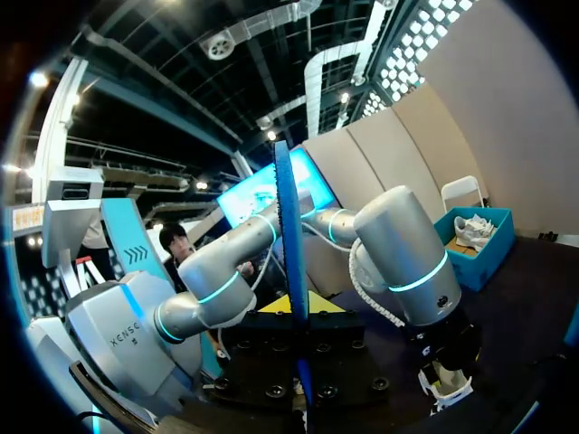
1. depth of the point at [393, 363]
0.39 meters.
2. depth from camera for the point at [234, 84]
3.41 meters.
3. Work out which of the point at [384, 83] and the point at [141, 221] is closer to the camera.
The point at [141, 221].
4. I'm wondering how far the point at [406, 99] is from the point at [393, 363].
2.60 meters.
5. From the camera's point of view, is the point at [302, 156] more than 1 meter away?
Yes.
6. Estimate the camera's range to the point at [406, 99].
1.75 meters.
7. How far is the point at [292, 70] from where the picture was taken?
3.64 meters.
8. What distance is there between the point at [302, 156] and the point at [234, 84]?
3.40 meters.
